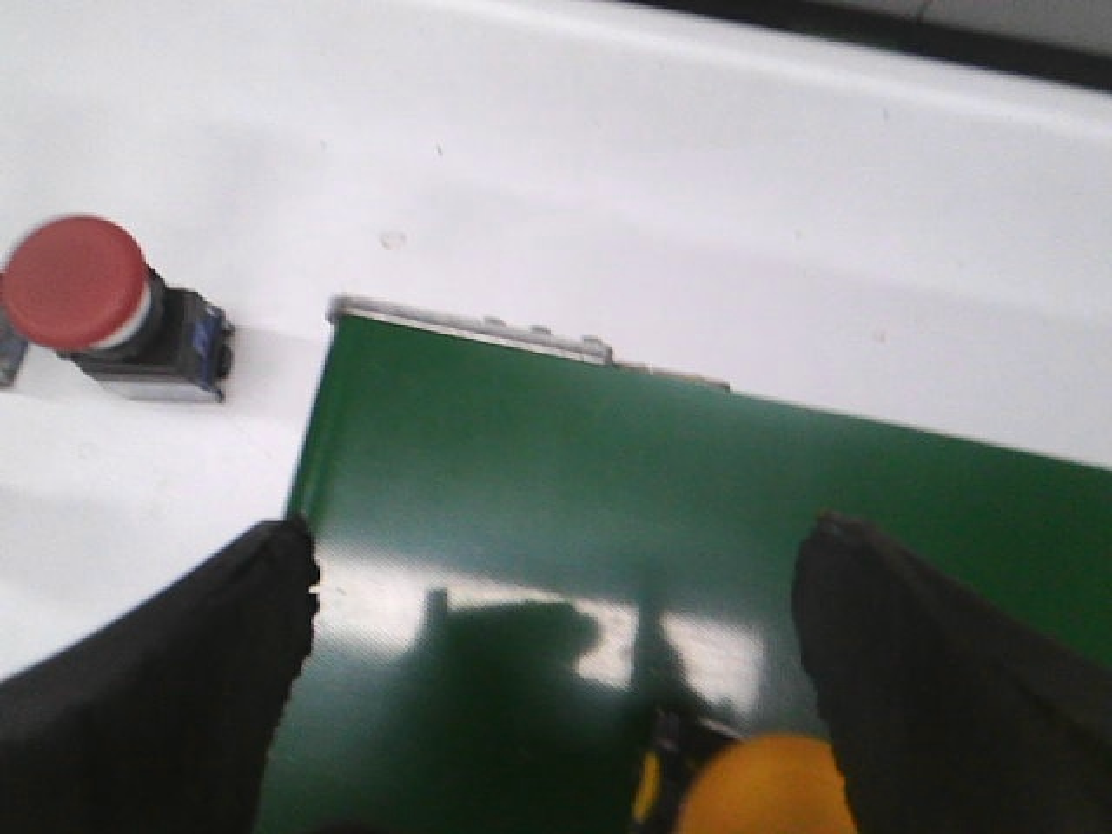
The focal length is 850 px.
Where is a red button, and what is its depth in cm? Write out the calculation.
Location: (75, 282)
Endpoints: (75, 218), (75, 350)
Size in the image = 350 - 218 = 132 px
True size ≈ 3.7 cm
Distance from the camera = focal length * true size / size in the image = 850 * 3.7 / 132 = 23.8 cm
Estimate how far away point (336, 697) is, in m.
0.208
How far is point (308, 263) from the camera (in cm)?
31.3
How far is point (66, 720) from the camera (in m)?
0.066
